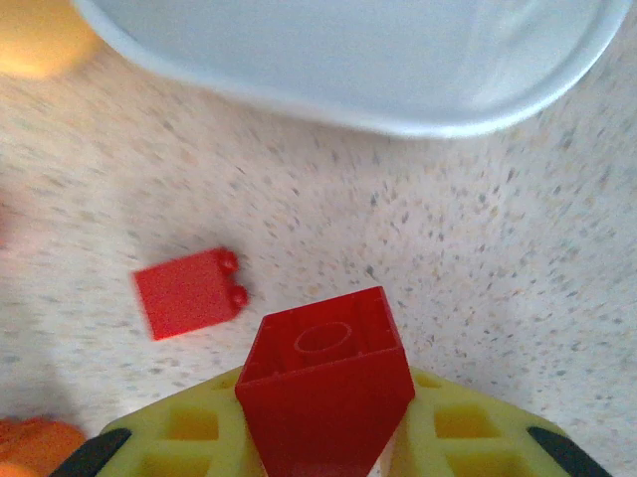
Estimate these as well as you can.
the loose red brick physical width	4.0 centimeters
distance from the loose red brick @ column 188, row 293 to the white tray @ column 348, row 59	12.2 centimeters
